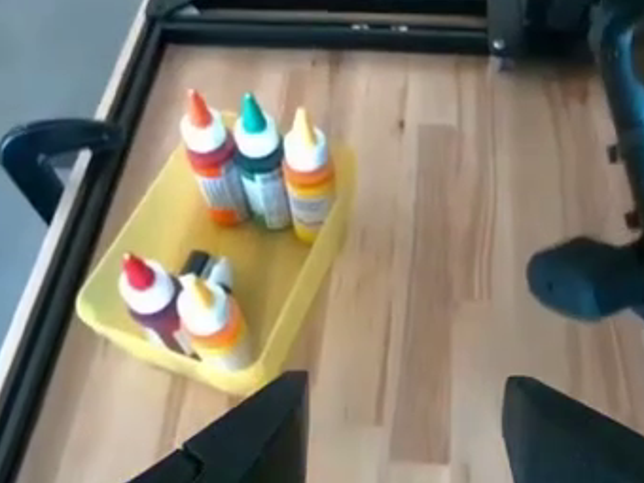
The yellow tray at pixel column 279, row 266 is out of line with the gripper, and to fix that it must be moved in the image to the right.
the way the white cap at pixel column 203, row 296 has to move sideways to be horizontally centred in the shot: right.
